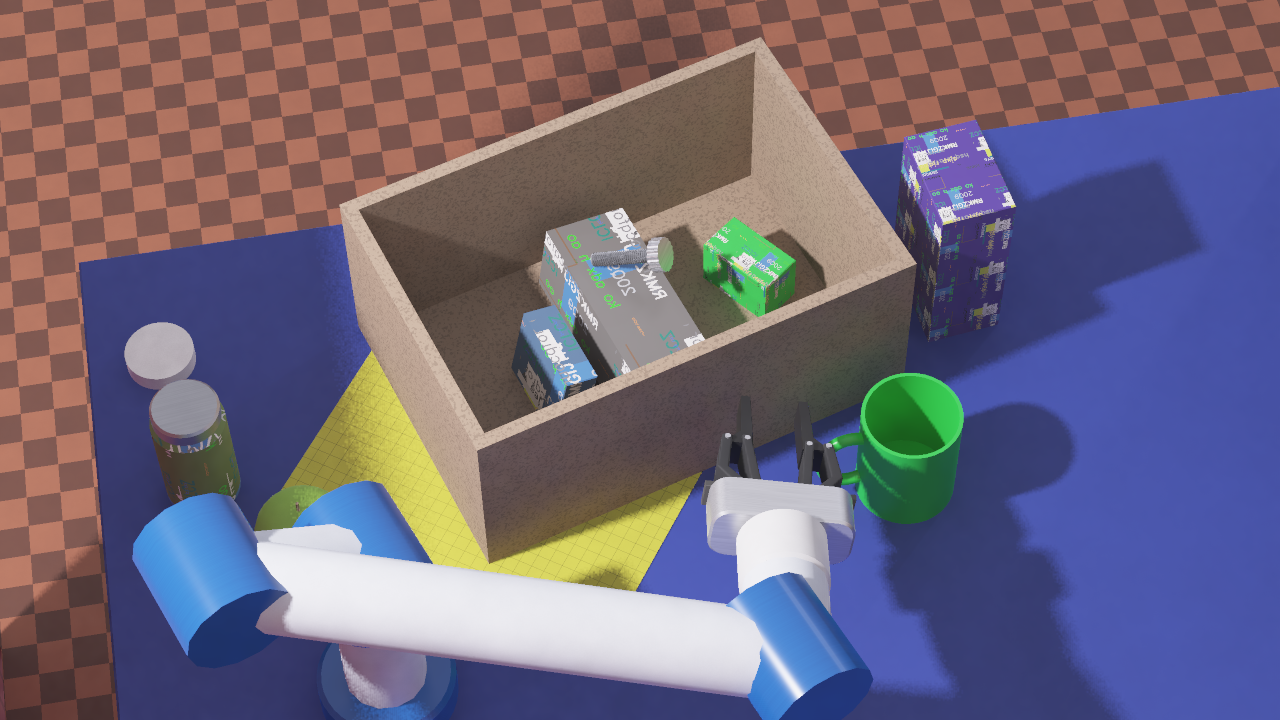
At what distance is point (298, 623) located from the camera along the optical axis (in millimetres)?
2034

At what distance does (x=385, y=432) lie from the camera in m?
2.445

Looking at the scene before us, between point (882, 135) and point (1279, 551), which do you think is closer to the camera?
point (1279, 551)

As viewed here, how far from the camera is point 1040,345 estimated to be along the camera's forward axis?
248.8 cm

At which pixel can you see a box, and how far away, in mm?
(749, 268), 2470 mm

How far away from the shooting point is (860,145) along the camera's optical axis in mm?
3433

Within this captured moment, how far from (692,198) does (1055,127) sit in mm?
331

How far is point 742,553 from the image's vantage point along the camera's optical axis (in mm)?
2155

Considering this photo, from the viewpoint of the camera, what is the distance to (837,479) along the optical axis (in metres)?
2.227

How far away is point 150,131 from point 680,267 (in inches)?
44.07

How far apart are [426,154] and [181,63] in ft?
1.071

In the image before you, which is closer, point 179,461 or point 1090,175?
point 179,461

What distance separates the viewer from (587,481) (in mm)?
2347

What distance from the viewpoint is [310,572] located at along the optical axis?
2.033 metres

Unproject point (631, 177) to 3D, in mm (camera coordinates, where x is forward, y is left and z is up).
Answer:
(2504, 7, 154)

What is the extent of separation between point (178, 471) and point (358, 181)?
1110 mm

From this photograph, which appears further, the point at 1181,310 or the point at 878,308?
the point at 1181,310

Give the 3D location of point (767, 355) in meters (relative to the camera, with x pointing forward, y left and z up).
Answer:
(2.327, -0.100, 0.004)

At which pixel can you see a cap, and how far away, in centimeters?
(160, 355), 247.3 centimeters
